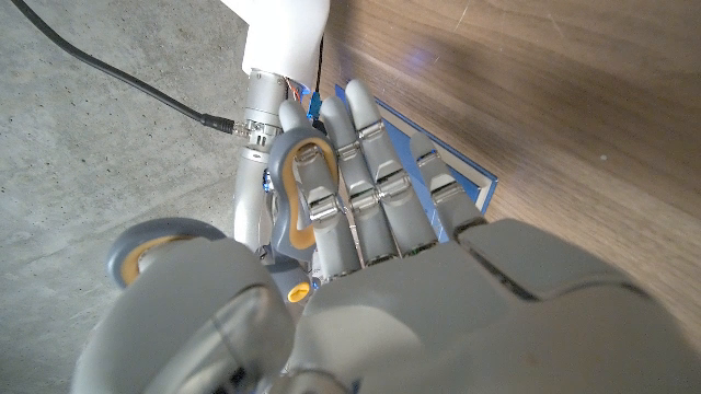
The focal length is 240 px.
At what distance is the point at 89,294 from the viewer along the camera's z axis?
93.5 cm

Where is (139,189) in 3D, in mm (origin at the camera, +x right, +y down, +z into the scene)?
(-681, -42, 808)

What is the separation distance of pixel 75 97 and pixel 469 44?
0.888 m

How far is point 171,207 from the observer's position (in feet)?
2.949

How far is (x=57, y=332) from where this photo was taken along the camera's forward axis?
962mm

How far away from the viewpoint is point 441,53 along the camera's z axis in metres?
0.191

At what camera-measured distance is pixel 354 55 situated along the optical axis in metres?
0.304

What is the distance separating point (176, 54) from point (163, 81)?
0.261 ft

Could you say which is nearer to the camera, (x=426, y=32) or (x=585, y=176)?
(x=585, y=176)

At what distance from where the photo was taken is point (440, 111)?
21.7 centimetres

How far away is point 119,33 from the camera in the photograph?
1.914ft

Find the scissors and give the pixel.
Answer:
(287, 181)

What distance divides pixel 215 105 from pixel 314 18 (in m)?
0.686

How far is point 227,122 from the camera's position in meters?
0.256

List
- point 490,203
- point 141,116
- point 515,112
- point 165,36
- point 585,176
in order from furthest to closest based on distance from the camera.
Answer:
point 141,116 → point 165,36 → point 490,203 → point 515,112 → point 585,176

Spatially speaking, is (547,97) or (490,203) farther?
(490,203)

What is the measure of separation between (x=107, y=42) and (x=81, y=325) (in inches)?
41.11

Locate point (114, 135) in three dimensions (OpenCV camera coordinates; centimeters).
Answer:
(-65.4, -17.9, 69.1)
